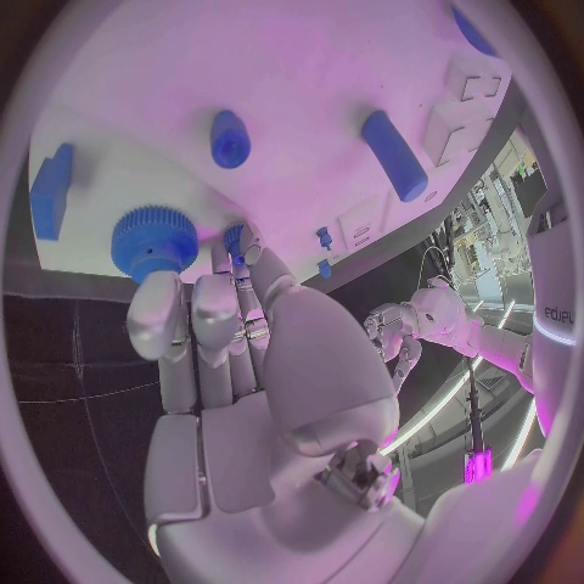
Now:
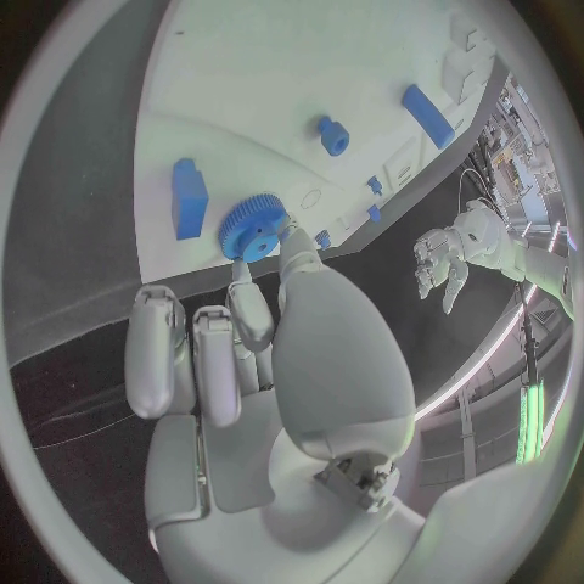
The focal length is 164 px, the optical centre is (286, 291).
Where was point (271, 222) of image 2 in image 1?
[167, 245]
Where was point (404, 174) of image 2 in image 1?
[362, 235]
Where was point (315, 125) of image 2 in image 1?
[213, 123]
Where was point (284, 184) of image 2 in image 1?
[191, 202]
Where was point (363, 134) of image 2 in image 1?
[301, 161]
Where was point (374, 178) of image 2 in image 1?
[324, 229]
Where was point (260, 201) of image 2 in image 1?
[158, 215]
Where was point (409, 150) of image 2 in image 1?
[370, 208]
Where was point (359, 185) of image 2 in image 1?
[305, 232]
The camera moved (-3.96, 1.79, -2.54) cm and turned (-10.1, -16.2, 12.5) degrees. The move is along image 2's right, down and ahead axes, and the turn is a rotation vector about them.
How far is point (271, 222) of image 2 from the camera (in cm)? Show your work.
In image 1: (167, 245)
Lens distortion: too large to triangulate
Depth ≈ 12.0 cm
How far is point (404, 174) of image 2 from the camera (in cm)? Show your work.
In image 1: (362, 235)
Lens distortion: too large to triangulate
Depth ≈ 18.9 cm
